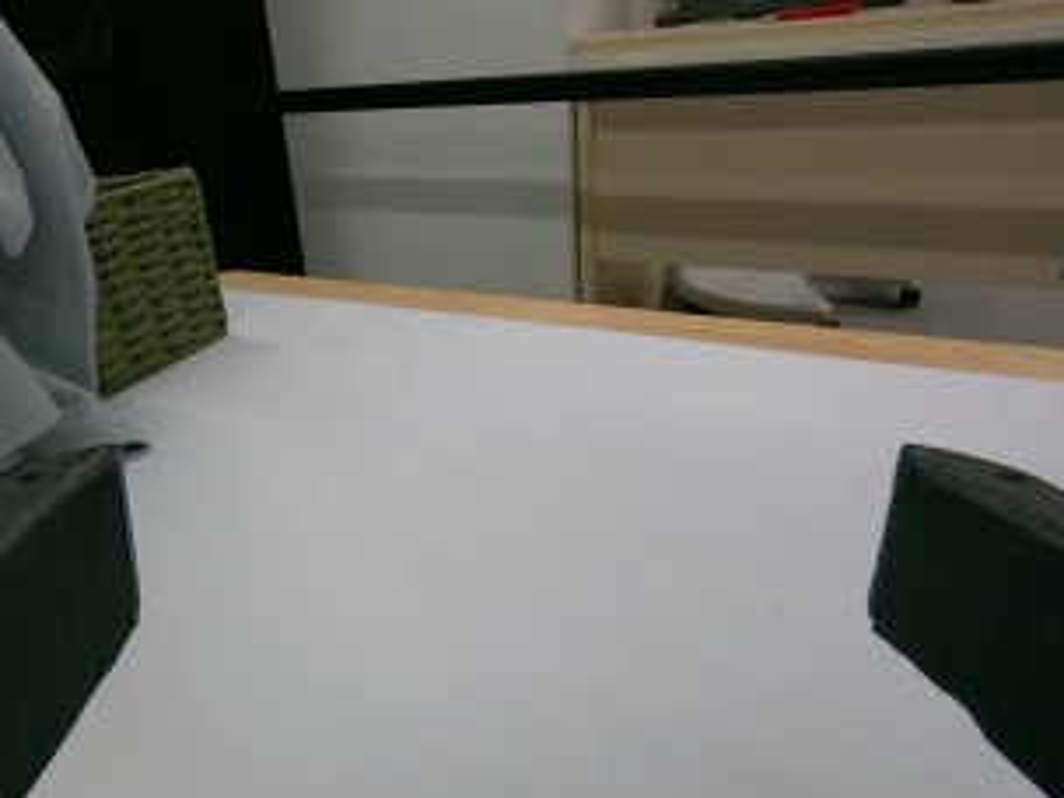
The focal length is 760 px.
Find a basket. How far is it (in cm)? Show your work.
Pixel: (159, 313)
Edge pixels: (150, 174), (163, 366)
Span in pixels = √((163 − 150)² + (366 − 174)²) = 192 px
True span ≈ 12.4 cm
Depth = focal length × true span ÷ span in pixels = 760 × 12.4 ÷ 192 = 49.1 cm
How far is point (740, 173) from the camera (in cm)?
140.0
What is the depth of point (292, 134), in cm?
182.2
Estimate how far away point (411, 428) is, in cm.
40.3
